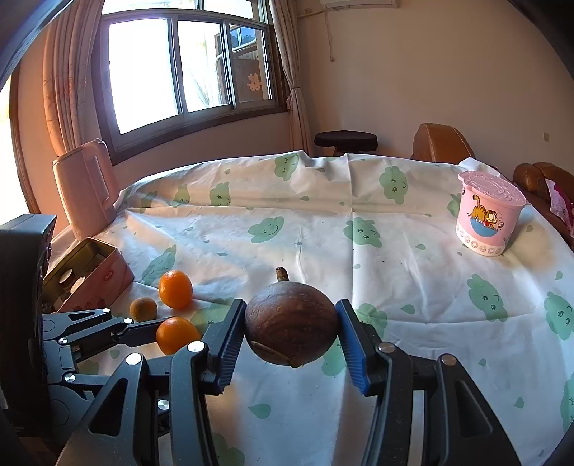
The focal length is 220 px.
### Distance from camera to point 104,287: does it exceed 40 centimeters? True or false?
False.

